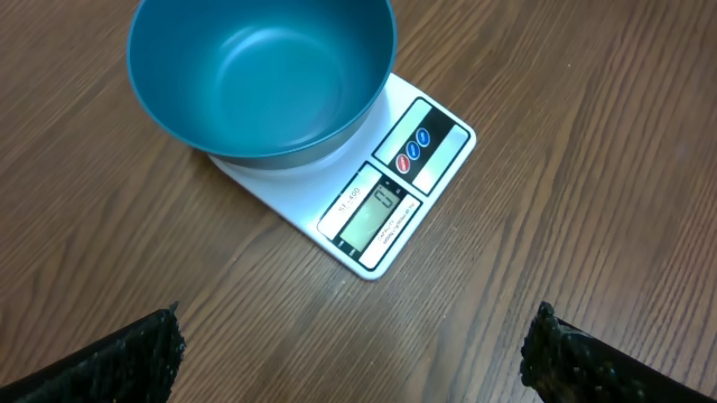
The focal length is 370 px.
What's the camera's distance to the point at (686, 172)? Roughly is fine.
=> 307 mm
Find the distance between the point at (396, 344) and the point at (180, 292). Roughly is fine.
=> 169 mm
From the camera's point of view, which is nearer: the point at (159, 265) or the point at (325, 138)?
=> the point at (325, 138)
